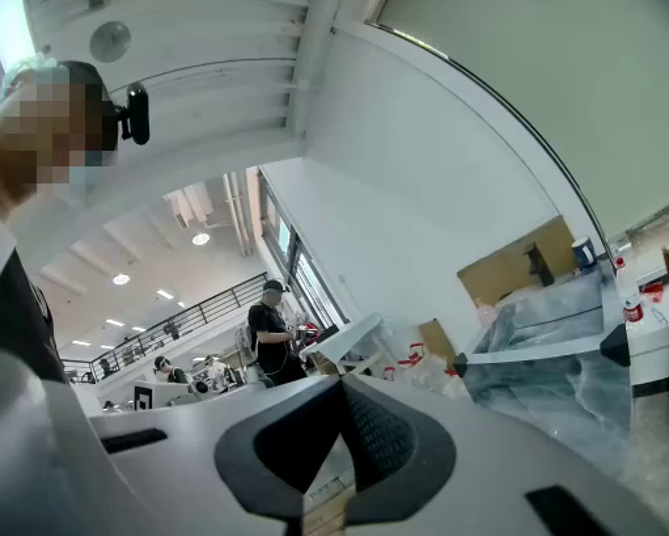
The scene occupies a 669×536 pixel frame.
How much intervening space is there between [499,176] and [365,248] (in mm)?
1166

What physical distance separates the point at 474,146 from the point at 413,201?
47.1cm

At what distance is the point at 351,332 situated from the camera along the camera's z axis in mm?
1465

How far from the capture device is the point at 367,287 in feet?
6.411

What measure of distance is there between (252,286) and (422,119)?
23.697 feet

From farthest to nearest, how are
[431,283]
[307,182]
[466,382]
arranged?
[307,182] > [431,283] > [466,382]

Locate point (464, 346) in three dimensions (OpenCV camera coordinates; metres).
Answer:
(0.882, 0.529, 1.130)

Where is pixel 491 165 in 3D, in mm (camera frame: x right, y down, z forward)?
(669, -456, 668)

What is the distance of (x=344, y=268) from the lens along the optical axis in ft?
7.192

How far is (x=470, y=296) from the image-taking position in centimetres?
97.4

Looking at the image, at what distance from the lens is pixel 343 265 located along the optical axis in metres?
2.203

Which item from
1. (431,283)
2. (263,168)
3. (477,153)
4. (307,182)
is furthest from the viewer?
(263,168)

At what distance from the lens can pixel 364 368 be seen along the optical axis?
149.9 cm

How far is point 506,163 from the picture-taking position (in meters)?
0.610

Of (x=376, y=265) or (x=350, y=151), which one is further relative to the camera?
(x=376, y=265)

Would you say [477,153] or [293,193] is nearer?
[477,153]

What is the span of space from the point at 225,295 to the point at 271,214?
11.268 ft

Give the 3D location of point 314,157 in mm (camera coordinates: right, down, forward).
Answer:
(-201, -1087, 1840)

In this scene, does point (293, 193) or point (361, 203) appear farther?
point (293, 193)

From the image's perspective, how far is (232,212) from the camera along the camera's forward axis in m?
5.718

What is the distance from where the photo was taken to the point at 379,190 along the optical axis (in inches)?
51.84

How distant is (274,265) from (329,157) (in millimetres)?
5597

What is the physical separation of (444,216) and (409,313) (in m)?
0.871
